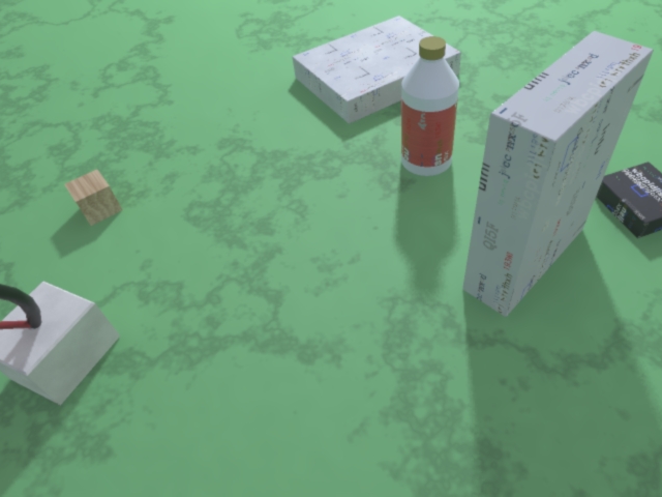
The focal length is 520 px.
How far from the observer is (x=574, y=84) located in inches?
15.82

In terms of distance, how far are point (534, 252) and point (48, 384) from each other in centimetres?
46.5

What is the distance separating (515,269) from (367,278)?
0.556ft

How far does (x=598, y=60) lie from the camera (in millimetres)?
421

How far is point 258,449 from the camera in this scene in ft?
1.533

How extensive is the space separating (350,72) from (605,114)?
1.474 feet

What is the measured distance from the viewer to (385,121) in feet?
2.516

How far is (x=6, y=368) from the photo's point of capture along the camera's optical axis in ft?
1.609

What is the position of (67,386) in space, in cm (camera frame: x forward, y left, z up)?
(51.6, 25.1, -13.2)

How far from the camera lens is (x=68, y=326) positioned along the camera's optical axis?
1.635 ft

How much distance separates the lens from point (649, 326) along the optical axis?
1.653ft

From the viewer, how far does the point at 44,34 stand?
104.6 centimetres

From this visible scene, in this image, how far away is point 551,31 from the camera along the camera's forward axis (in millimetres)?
897

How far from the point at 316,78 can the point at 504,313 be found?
0.469m

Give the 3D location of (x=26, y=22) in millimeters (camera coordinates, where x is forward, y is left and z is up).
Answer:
(1089, 610, 455)

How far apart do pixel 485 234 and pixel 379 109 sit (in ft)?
1.228

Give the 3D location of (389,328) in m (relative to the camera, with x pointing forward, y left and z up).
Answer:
(0.534, -0.061, -0.083)

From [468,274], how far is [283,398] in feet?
0.729
